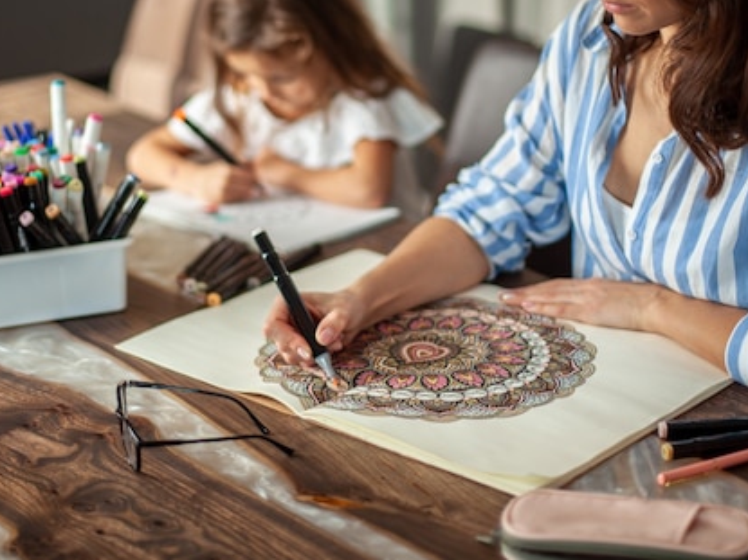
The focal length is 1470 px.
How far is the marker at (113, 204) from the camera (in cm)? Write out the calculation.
Edges: (134, 175), (93, 241)
Real span parallel to the image plane ~ 8.4 cm
Apparent span = sqrt((134 - 93)**2 + (241 - 175)**2) = 78 px
Depth = focal length * real span / apparent span = 1470 * 8.4 / 78 = 158.3 cm
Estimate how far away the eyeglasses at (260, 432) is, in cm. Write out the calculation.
Edges: (130, 467), (293, 449)
Real span parallel to the image plane ~ 14.4 cm
Apparent span = sqrt((293 - 130)**2 + (467 - 449)**2) = 164 px
Depth = focal length * real span / apparent span = 1470 * 14.4 / 164 = 129.1 cm
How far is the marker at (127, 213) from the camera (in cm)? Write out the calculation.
Edges: (144, 190), (111, 240)
Real span parallel to the image plane ~ 6.3 cm
Apparent span = sqrt((144 - 111)**2 + (240 - 190)**2) = 60 px
Depth = focal length * real span / apparent span = 1470 * 6.3 / 60 = 154.3 cm
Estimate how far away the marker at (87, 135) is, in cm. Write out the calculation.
Edges: (98, 114), (82, 157)
Real span parallel to the image plane ~ 5.2 cm
Apparent span = sqrt((98 - 82)**2 + (157 - 114)**2) = 46 px
Depth = focal length * real span / apparent span = 1470 * 5.2 / 46 = 166.2 cm
